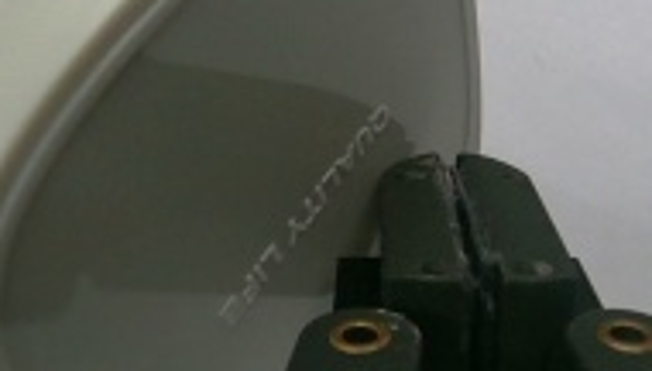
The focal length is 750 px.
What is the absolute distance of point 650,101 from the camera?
25.3 cm

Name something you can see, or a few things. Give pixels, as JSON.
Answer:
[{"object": "lid", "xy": [180, 166]}]

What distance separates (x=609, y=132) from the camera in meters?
0.251

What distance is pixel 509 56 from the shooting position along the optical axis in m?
0.286

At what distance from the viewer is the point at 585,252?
0.226 metres

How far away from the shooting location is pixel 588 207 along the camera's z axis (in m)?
0.236

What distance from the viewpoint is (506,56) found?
0.939 feet

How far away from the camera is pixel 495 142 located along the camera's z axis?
0.863 feet

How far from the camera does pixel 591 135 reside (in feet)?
0.827
